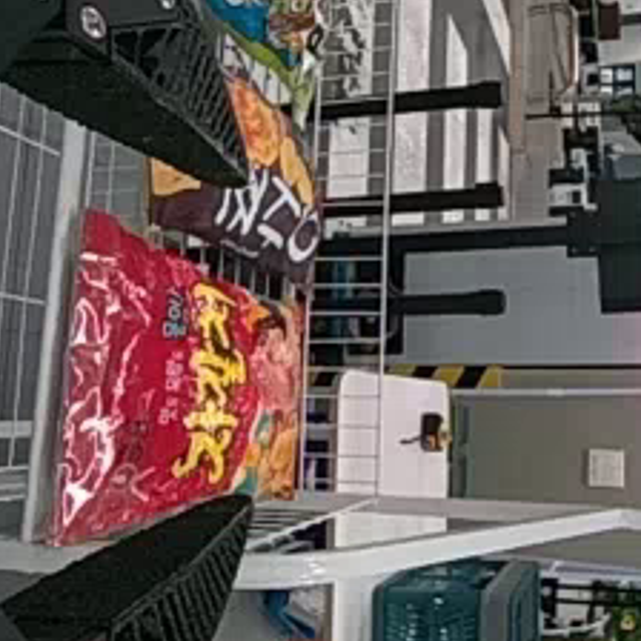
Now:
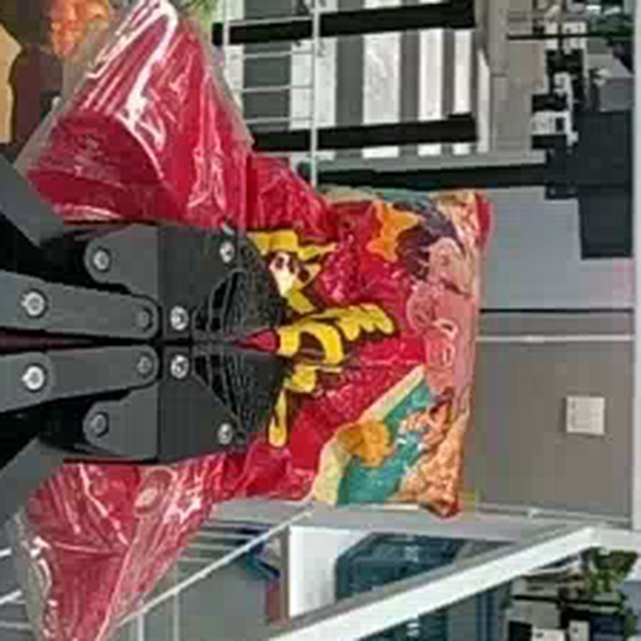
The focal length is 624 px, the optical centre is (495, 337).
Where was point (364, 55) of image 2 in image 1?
[395, 133]
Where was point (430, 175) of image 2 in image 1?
[454, 237]
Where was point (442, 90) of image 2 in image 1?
[465, 165]
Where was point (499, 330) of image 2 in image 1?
[522, 384]
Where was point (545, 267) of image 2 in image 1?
[567, 324]
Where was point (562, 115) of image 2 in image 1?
[578, 188]
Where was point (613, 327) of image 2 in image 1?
[633, 381]
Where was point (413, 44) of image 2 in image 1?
[439, 123]
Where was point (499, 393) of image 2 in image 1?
[522, 446]
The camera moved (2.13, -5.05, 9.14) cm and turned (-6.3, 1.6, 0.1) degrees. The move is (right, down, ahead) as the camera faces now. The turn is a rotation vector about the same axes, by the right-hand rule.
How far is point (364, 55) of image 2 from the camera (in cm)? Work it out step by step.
Same point in image 1: (395, 133)
Lens distortion: small
With the camera's turn undone = (395, 133) rotated by (6.3, -1.6, -0.1) degrees = (372, 53)
Shift in x = 372 - 364 = 8 px, too small to triangulate
Estimated depth ≈ 322.7 cm
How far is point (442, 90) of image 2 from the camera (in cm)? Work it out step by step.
Same point in image 1: (465, 165)
Lens distortion: small
With the camera's turn undone = (465, 165) rotated by (6.3, -1.6, -0.1) degrees = (446, 88)
Shift in x = 446 - 442 = 4 px, too small to triangulate
Estimated depth ≈ 468.0 cm
